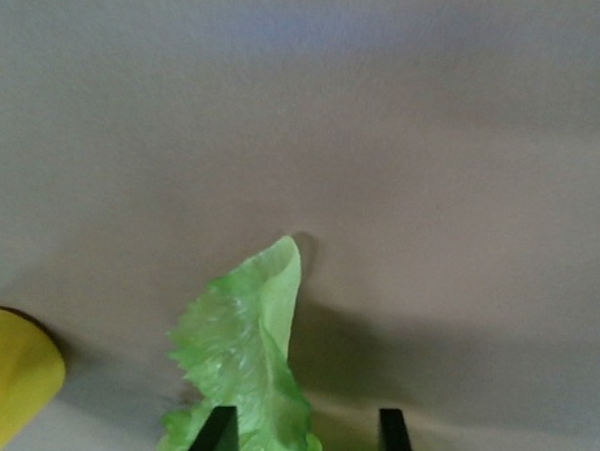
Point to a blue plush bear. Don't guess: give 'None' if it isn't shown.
None
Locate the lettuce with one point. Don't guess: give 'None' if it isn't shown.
(x=247, y=331)
